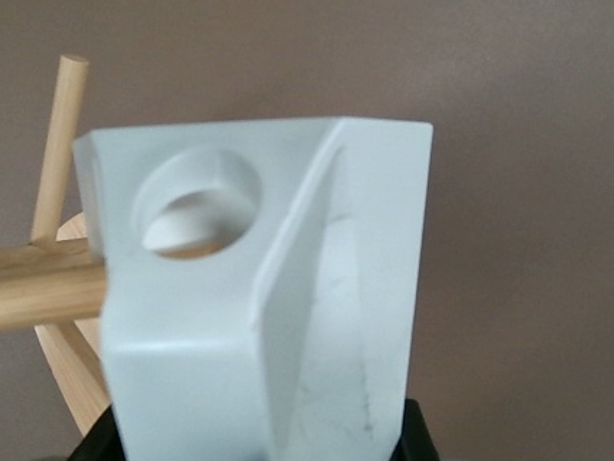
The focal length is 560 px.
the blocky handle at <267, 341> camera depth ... 3.7 inches
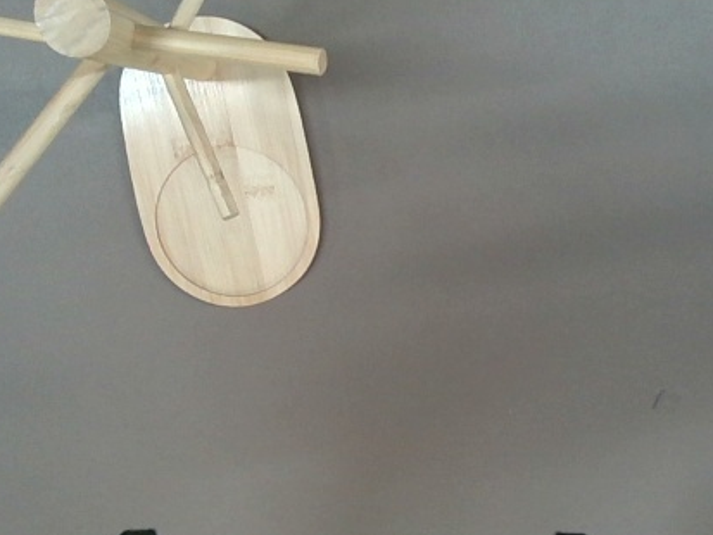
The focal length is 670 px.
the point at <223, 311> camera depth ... 22.2 inches
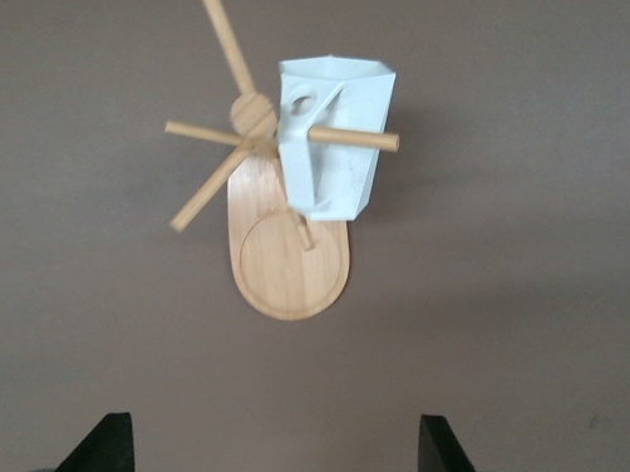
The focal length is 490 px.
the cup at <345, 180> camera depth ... 12.6 inches
